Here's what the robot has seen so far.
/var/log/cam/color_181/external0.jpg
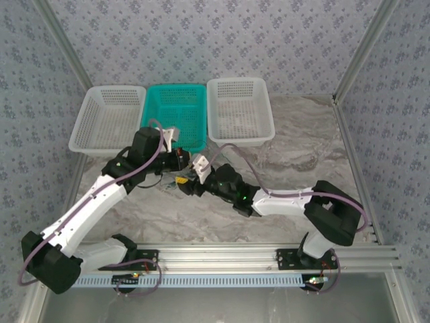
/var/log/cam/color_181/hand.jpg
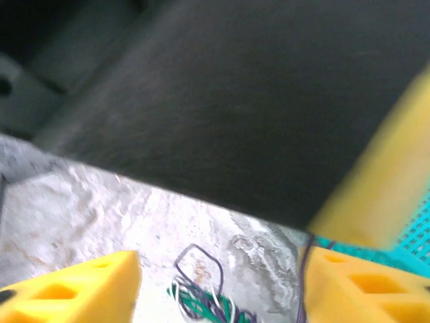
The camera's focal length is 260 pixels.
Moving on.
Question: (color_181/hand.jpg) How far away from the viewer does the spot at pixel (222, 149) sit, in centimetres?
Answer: 3.3

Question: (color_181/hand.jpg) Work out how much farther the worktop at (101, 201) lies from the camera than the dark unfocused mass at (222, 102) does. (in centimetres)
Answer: 37.1

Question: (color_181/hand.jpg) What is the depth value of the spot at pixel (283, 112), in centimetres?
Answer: 3.3

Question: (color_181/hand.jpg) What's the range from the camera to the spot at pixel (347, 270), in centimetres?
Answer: 7.2

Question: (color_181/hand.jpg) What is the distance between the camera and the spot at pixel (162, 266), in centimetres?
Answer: 30.7

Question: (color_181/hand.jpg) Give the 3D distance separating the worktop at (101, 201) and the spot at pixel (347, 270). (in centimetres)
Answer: 39.6

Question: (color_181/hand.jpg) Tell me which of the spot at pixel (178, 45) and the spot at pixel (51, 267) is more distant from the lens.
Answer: spot at pixel (51, 267)

